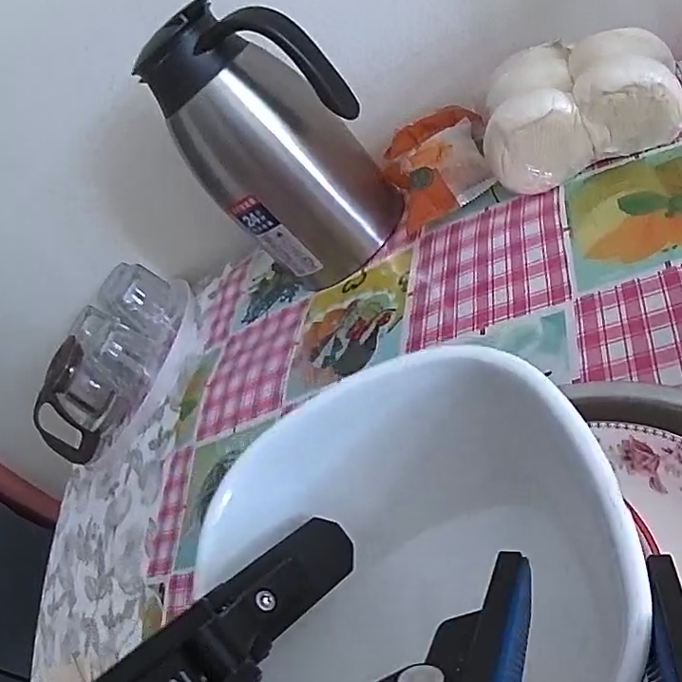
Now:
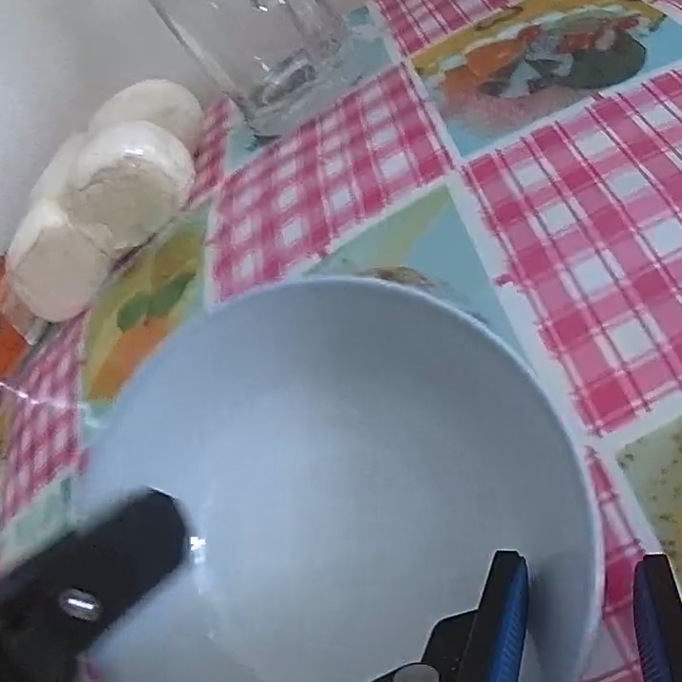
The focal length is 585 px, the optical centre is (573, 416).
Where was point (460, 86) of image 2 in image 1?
out of view
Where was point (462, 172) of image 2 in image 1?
out of view
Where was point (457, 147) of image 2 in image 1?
out of view
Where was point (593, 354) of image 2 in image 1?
out of view
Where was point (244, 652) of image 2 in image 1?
out of view
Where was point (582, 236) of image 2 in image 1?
out of view
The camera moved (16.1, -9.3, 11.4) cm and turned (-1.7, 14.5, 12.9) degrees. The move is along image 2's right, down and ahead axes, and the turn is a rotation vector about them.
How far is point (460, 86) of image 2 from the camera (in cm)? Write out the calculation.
In image 1: out of view, so can't triangulate
Depth by eye ≈ 23.5 cm
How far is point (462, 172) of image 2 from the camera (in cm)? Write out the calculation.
In image 1: out of view, so can't triangulate
Depth by eye ≈ 21.0 cm
